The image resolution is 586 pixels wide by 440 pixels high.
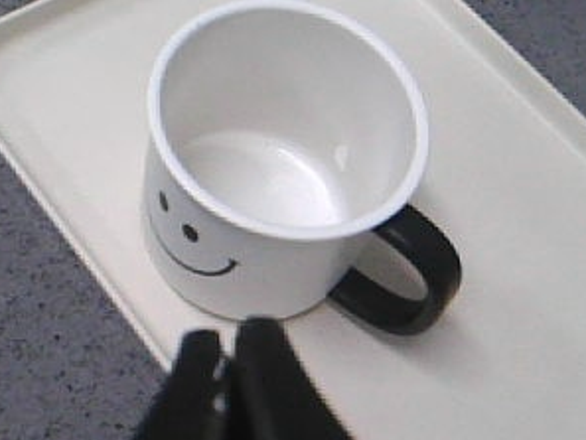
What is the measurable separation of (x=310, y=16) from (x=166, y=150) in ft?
0.25

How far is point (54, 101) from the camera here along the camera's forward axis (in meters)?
0.40

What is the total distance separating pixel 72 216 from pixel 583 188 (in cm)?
21.9

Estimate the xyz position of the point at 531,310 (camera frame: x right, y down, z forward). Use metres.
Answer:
(0.095, 0.036, 0.402)

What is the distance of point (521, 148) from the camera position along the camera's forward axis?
0.44 m

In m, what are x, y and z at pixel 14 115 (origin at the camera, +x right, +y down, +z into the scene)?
(-0.114, -0.043, 0.390)

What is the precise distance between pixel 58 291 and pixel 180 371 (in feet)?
0.90

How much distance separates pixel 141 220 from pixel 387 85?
112 millimetres

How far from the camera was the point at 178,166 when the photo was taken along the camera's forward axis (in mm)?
297

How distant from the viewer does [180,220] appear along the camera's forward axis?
31.8 centimetres

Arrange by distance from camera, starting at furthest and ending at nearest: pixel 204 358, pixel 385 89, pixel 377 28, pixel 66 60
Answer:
pixel 377 28, pixel 66 60, pixel 385 89, pixel 204 358

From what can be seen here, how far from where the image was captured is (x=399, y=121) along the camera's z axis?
0.33m

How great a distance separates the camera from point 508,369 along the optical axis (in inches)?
15.30

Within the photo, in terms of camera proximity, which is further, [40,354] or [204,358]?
[40,354]

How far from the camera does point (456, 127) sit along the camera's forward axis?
434mm

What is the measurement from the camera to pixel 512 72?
447 millimetres

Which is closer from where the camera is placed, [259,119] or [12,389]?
[12,389]

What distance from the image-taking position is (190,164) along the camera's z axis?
1.228 feet

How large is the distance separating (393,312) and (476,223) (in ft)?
0.24

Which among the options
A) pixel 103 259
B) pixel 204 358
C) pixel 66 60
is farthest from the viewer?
pixel 66 60

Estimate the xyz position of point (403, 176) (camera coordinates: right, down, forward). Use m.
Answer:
(0.035, -0.014, 0.315)

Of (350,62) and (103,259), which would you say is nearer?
(350,62)
